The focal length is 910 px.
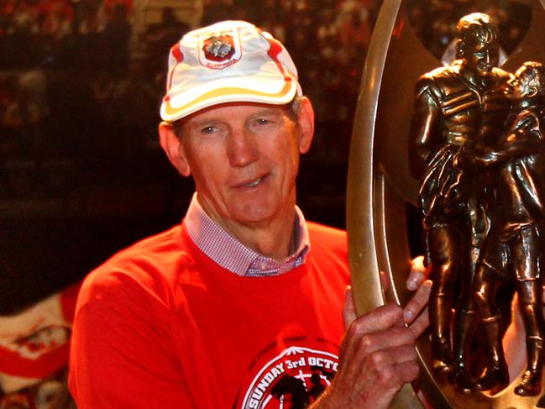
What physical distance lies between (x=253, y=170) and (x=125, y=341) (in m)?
0.30

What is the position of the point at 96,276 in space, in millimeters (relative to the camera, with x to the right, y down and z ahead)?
(-259, 106, 1338)

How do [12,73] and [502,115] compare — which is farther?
[12,73]

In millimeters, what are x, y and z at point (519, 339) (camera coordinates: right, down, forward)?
(284, 156, 1046)

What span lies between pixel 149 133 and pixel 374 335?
108cm

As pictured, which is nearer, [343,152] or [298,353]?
[298,353]

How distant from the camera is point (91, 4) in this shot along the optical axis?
2.01 metres

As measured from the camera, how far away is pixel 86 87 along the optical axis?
198cm

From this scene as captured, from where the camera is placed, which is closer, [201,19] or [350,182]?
[350,182]

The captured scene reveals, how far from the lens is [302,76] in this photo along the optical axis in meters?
2.07

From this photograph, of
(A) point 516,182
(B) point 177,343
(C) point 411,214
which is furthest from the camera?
(C) point 411,214

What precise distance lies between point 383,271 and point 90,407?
475 mm

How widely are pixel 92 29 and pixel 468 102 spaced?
1.22 m

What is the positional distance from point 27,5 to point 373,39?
3.85ft

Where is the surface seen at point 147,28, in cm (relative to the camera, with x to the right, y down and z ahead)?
(-28, -39, 201)

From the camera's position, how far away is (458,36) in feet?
3.27

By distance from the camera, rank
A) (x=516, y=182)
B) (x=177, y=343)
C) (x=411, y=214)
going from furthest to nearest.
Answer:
1. (x=411, y=214)
2. (x=177, y=343)
3. (x=516, y=182)

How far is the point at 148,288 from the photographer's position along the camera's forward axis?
132 cm

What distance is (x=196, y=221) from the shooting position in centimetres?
142

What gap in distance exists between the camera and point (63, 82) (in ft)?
6.50

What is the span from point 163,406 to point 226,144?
0.38 meters

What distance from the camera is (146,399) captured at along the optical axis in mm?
1269

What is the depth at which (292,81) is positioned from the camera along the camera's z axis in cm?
136
